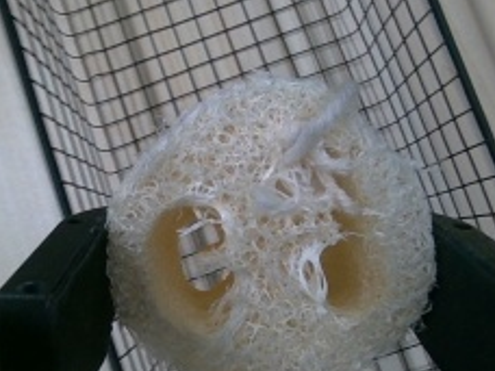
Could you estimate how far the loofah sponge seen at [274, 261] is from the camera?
0.074 meters
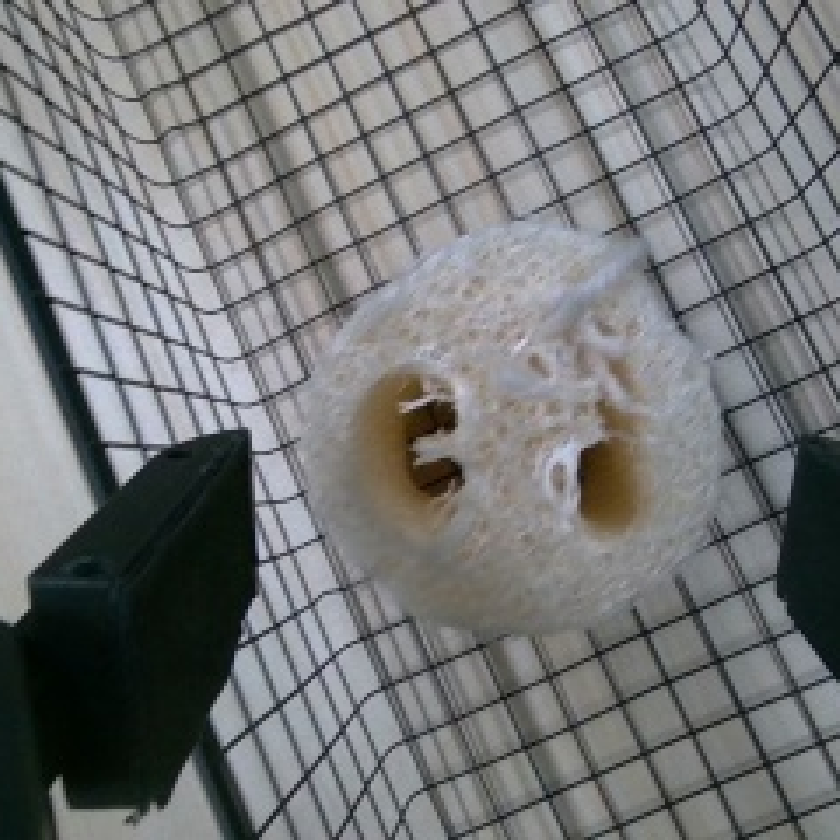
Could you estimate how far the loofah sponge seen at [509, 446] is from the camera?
0.110 meters
